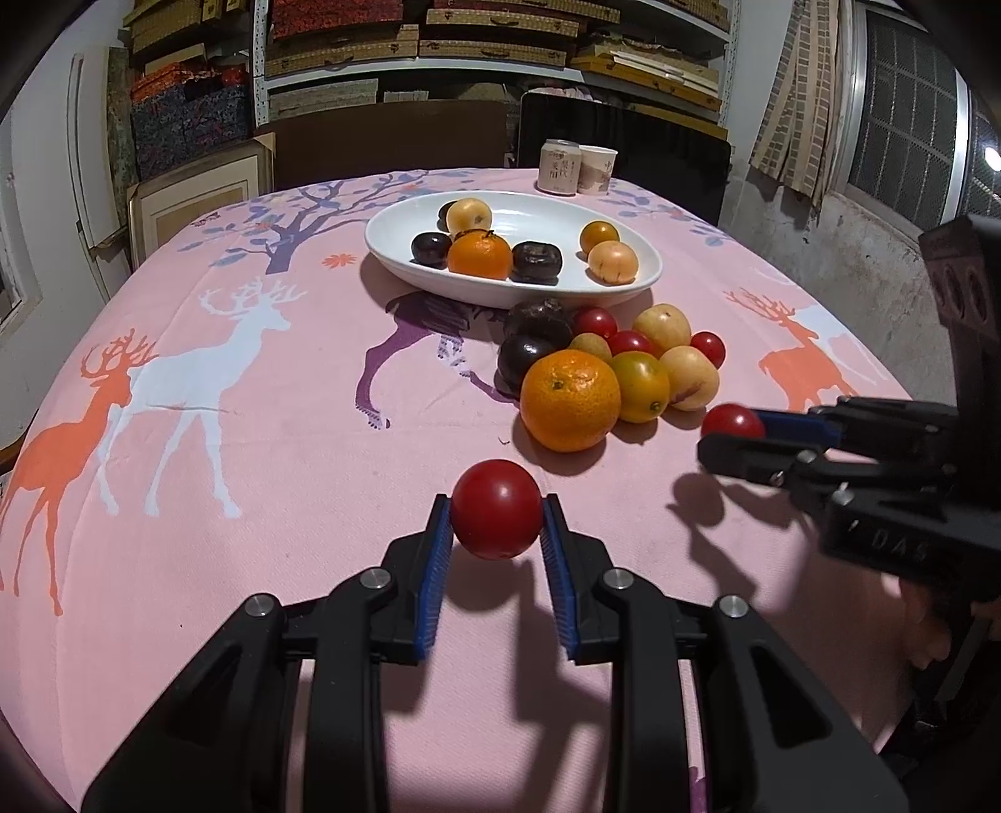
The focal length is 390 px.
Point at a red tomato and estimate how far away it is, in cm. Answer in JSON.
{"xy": [495, 501], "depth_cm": 10.6}
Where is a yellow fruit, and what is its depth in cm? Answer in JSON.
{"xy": [665, 326], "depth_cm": 21.4}
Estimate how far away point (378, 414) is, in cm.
19.1
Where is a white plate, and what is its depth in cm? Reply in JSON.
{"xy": [523, 216], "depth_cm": 38.9}
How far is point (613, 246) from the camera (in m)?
0.28
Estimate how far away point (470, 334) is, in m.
0.24
